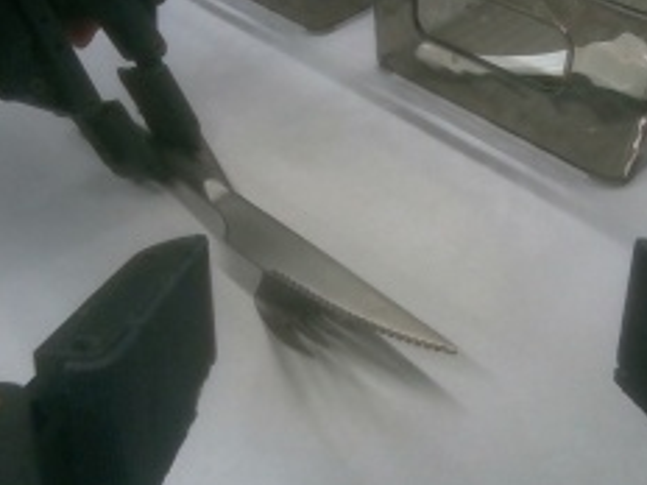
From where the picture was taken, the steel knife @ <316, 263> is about 231 millimetres away.
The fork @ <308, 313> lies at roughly 221 millimetres from the camera.
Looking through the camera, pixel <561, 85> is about 237 millimetres away.
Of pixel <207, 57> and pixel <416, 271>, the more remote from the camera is pixel <207, 57>.
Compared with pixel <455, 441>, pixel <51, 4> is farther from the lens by 41 millimetres.
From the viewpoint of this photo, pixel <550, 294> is 216 millimetres away.
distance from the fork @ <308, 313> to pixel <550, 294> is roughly 89 millimetres
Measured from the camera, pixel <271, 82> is 329 millimetres away.
